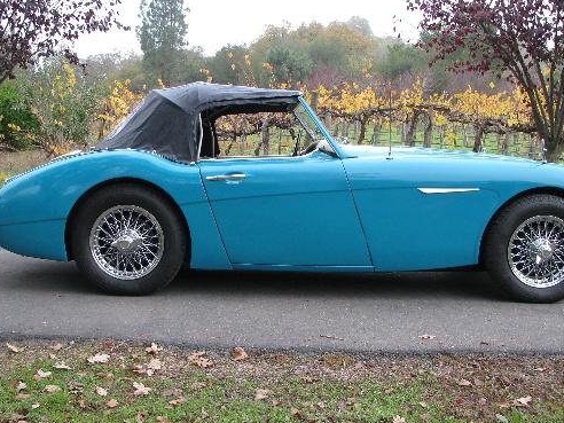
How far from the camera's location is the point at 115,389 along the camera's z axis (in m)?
3.63

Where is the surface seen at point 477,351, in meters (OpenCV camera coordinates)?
(1.13, 0.81, 4.19)

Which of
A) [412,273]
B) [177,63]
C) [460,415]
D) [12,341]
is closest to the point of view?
[460,415]

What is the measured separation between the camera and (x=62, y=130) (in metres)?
18.2

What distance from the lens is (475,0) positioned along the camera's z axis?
8.33 m

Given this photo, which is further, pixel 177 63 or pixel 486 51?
pixel 177 63

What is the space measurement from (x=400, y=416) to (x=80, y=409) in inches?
58.5

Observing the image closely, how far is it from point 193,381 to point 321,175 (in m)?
1.98

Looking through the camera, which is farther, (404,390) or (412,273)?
(412,273)

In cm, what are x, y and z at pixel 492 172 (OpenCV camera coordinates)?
(151, -28, 522)

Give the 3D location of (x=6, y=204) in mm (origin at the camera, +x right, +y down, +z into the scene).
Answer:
(-1999, -49, 5315)

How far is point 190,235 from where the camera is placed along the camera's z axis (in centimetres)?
522

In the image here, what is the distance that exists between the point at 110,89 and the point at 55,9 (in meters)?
12.9

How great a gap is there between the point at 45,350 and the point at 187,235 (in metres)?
1.44

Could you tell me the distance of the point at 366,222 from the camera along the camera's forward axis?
517cm

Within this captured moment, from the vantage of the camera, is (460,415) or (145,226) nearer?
(460,415)

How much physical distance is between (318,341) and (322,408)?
0.93m

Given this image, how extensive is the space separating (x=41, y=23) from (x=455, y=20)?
5.01m

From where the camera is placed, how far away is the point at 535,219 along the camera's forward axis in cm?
525

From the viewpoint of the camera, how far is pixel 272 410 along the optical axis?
339 centimetres

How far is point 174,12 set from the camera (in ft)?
167

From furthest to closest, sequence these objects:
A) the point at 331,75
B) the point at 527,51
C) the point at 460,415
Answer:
the point at 331,75 → the point at 527,51 → the point at 460,415

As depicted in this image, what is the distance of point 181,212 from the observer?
525 cm
